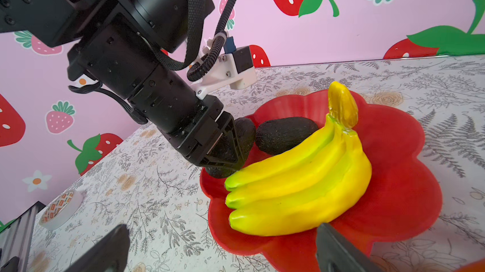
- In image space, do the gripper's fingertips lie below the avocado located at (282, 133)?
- Yes.
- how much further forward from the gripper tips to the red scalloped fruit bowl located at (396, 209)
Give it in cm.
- I'd say 5.1cm.
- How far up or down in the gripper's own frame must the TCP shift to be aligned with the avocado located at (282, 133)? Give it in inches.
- It's 1.9in down.
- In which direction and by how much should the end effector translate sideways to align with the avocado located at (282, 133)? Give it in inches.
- Close to 3.5in to the right.
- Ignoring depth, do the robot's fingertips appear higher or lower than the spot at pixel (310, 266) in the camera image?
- The robot's fingertips are higher in the camera image.
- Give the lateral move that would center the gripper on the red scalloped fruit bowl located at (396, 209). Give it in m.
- About 0.147m to the right, I think.
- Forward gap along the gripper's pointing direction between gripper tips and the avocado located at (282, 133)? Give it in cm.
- The avocado located at (282, 133) is 18.2cm ahead.
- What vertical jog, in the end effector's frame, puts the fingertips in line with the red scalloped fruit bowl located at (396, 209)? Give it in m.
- You'd move 0.044m down.
